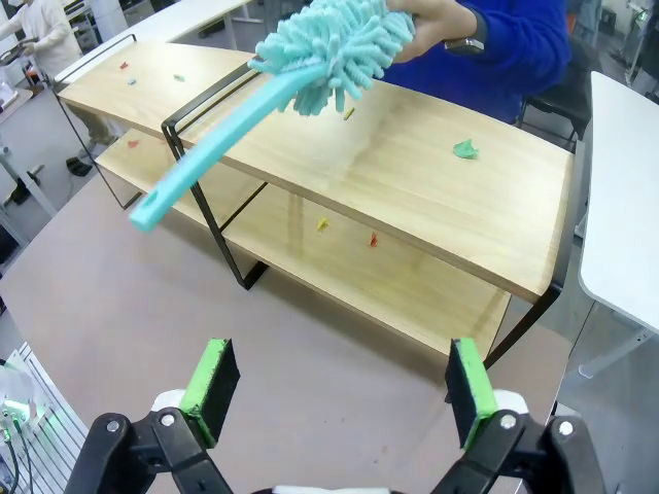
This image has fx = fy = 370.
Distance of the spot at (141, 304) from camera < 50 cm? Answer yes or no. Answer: No
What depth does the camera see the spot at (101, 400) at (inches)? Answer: 21.5 in
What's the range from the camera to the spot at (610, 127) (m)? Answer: 0.883 m
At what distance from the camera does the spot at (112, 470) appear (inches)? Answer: 2.8 in
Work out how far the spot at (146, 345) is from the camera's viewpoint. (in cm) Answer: 60.7 cm
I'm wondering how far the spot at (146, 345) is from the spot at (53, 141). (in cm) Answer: 338.2 cm
